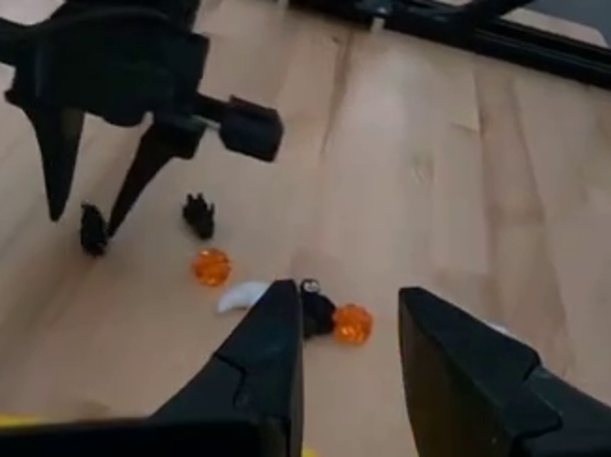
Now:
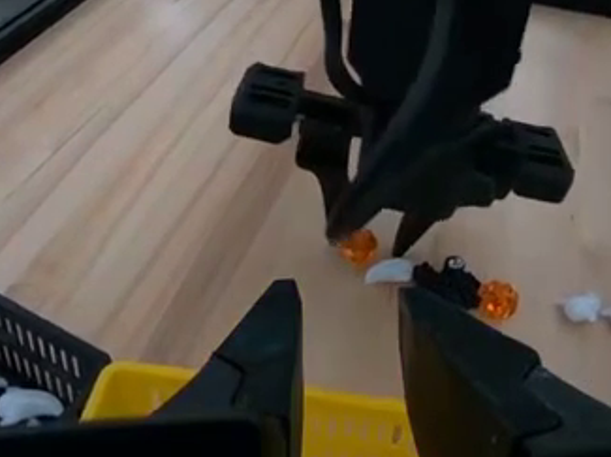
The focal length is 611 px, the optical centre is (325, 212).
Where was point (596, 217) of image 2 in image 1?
[448, 240]
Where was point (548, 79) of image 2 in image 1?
[406, 105]
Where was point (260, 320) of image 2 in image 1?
on the gripper
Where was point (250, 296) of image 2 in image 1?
[89, 325]
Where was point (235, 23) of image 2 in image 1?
hidden
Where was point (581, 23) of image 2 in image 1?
[436, 53]
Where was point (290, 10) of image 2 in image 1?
hidden
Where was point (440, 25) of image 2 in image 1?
moved
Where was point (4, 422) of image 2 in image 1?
out of view
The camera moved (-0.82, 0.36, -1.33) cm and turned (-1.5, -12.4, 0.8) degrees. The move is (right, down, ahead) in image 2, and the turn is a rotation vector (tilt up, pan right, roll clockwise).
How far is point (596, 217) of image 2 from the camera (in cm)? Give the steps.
Match in image 1: (448, 240)
Lens distortion: small
With the camera's turn undone = (448, 240) rotated by (1.5, 12.4, -0.8) degrees = (594, 223)
Disparity in y = 223 − 217 = 6 px, too small to triangulate
Depth by eye ≈ 42.4 cm
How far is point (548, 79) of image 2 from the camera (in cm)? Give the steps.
Match in image 1: (406, 105)
Lens distortion: small
With the camera's turn undone = (406, 105) rotated by (1.5, 12.4, -0.8) degrees = (546, 80)
Disparity in x = 546 − 548 = -2 px, too small to triangulate
Depth by eye ≈ 55.3 cm
